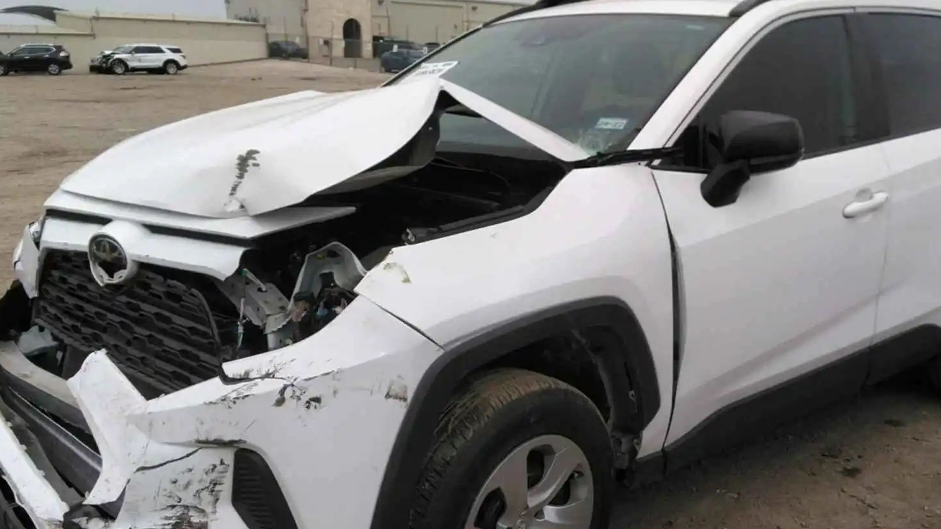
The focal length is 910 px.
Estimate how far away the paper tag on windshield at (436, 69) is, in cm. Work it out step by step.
Opposite edges: (408, 76), (458, 61)
True span ≈ 20.8 cm
Span in the image = √((458 - 408)² + (76 - 61)²) = 52 px
Depth = focal length · true span / span in the image = 910 · 20.8 / 52 = 364.0 cm
